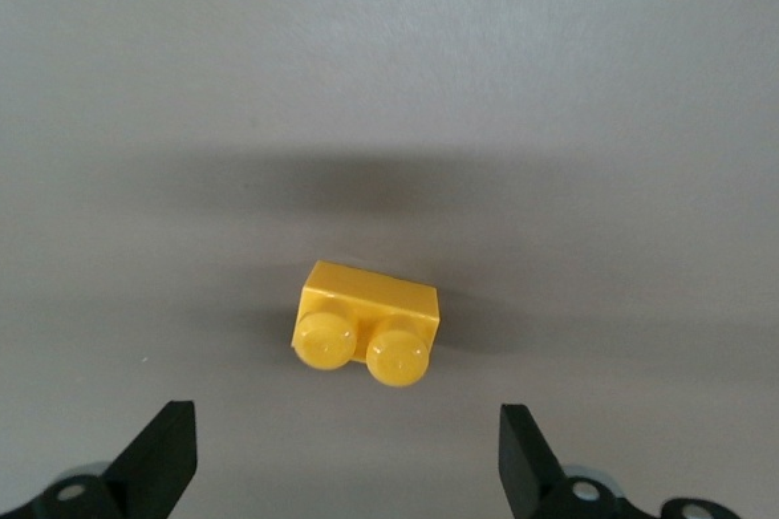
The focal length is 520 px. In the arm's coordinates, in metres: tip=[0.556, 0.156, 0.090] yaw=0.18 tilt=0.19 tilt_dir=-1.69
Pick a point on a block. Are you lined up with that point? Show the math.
Block: at (358, 315)
Going straight down, the gripper lands at: (366, 327)
Error right in the image ~ -0.003 m
Error up in the image ~ 0.004 m
Image right, in the arm's axes = (cos(yaw), sin(yaw)) = (cos(0.18), sin(0.18)) = (0.984, 0.179)
Image up, in the arm's axes = (-sin(yaw), cos(yaw)) = (-0.179, 0.984)
Move = error right * image right + error up * image up = -0.003 * (0.984, 0.179) + 0.004 * (-0.179, 0.984) = (-0.004, 0.003) m
Goal = tip + move = (0.556, 0.156) + (-0.004, 0.003) = (0.552, 0.159) m
Distance to move = sqrt((-0.004)**2 + 0.003**2) = 0.005 m
Lined up (within 0.02 m)? 0.005 < 0.02, so yes
